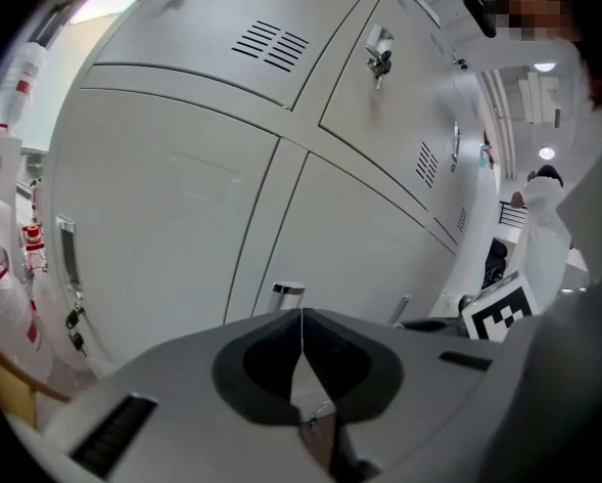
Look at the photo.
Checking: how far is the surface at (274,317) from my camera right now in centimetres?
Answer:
roughly 9.3 cm
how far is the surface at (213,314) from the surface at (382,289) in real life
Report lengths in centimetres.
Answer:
roughly 26.1 cm
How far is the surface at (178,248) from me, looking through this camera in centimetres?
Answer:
roughly 12.3 cm
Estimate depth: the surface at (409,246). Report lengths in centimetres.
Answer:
roughly 24.1 cm
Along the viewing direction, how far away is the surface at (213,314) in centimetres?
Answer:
roughly 15.4 cm
